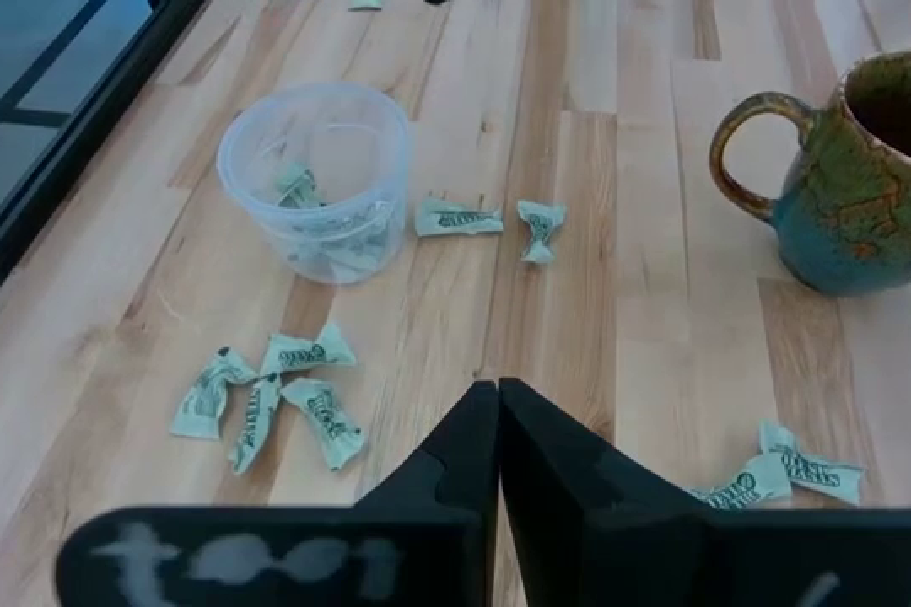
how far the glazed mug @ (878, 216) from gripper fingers 25.7 cm
